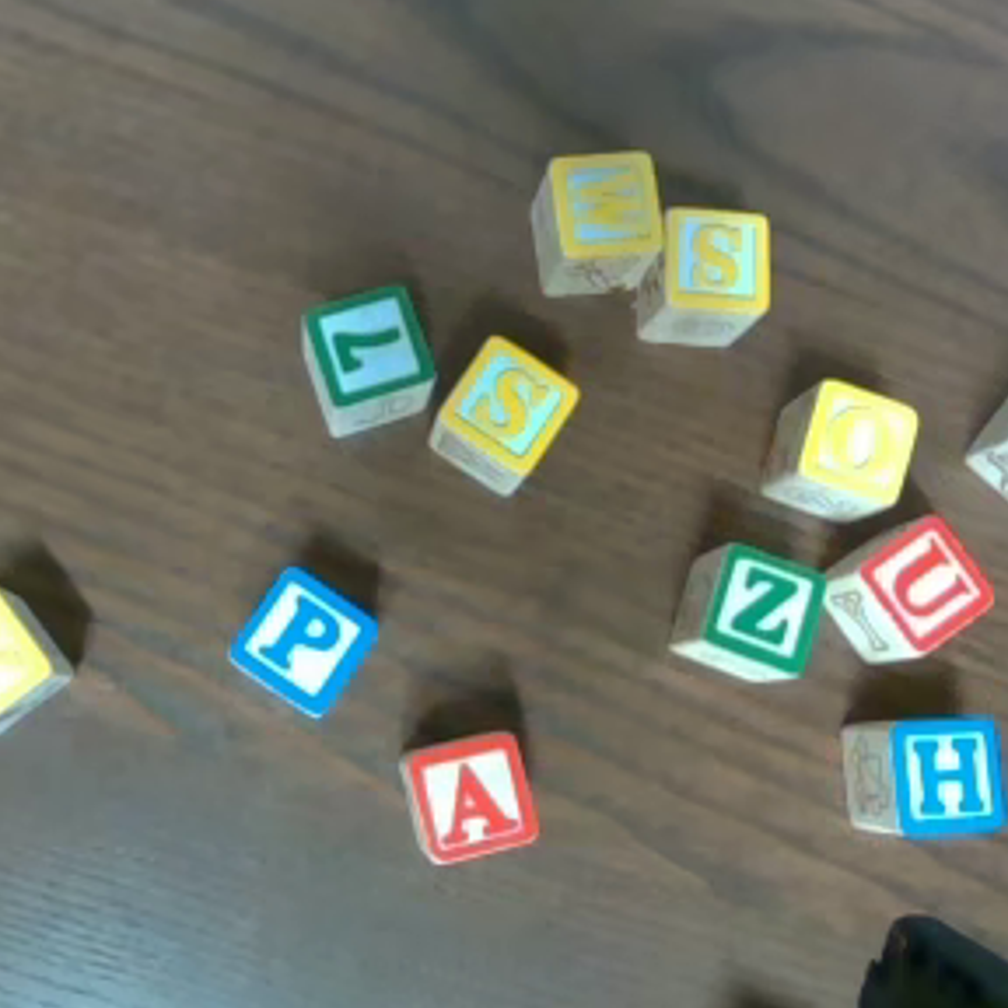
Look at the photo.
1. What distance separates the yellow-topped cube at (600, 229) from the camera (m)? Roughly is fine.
~0.32 m
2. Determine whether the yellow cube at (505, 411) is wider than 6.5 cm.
no
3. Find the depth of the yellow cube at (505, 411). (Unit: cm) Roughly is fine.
~31 cm
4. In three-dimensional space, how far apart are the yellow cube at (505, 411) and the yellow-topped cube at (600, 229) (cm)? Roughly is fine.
~6 cm
